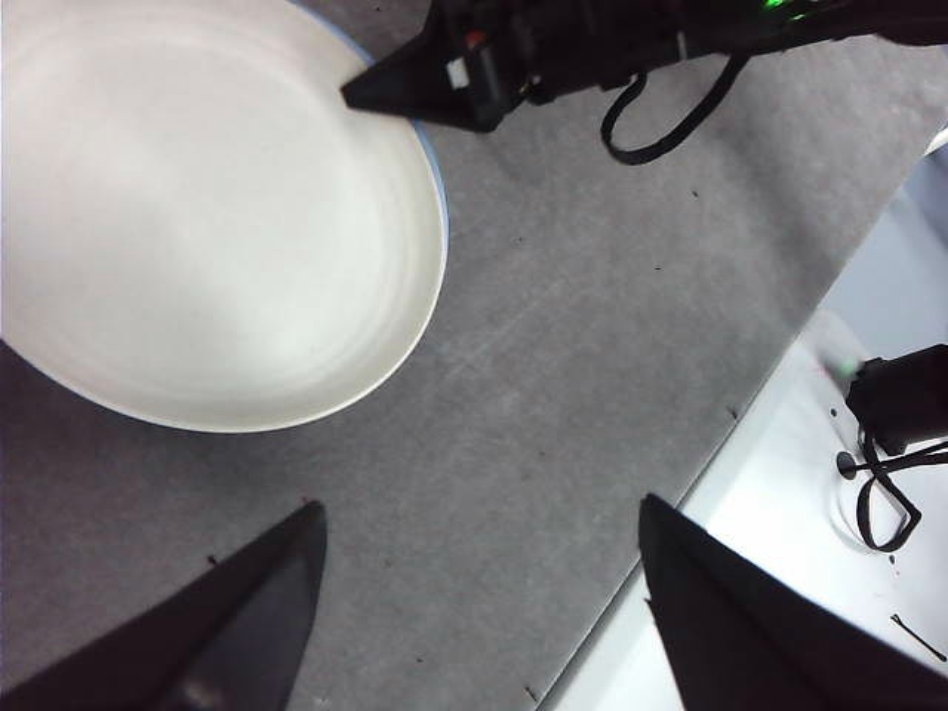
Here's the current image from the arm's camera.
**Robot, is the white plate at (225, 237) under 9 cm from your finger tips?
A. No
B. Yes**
A. No

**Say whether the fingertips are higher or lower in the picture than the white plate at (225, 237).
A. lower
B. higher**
A. lower

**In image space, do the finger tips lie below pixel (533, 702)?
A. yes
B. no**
B. no

